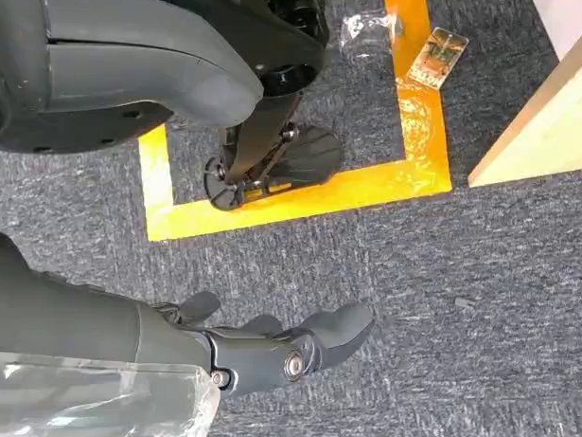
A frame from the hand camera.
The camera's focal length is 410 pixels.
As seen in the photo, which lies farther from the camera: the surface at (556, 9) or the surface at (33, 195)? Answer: the surface at (33, 195)
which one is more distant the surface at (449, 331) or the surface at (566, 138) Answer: the surface at (449, 331)
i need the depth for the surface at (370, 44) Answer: about 663 mm
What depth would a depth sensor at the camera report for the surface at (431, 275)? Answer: about 623 mm
